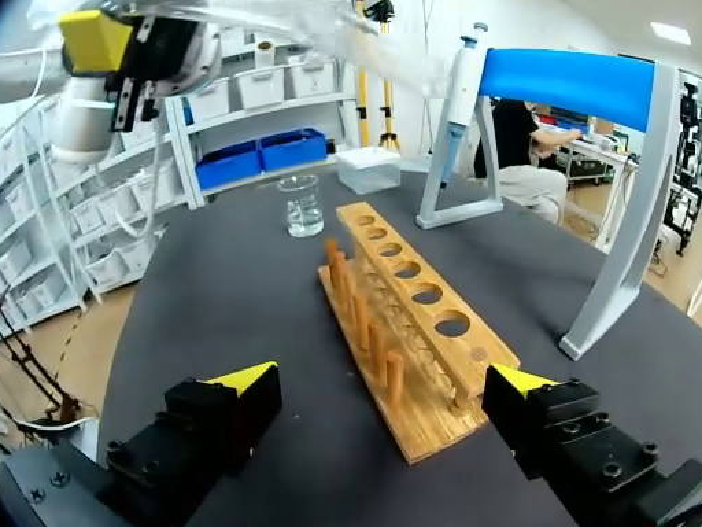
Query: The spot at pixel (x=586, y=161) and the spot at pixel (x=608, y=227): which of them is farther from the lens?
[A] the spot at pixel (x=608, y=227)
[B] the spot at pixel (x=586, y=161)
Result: B
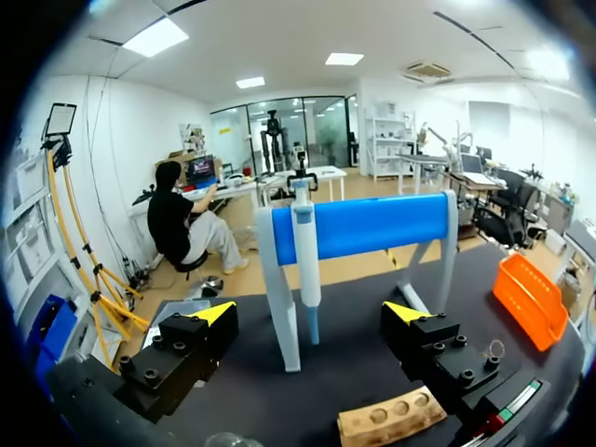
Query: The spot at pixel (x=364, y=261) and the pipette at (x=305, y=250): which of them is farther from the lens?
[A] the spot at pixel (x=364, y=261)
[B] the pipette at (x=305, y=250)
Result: A
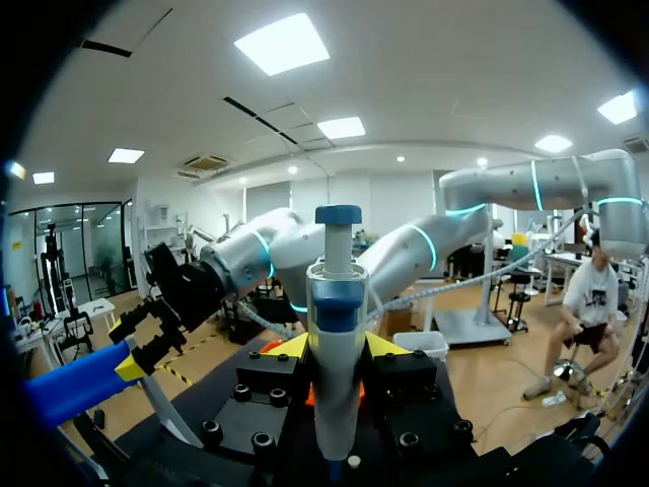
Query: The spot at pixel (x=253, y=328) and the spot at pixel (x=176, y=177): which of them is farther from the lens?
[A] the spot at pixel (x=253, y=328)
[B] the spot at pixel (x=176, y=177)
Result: B
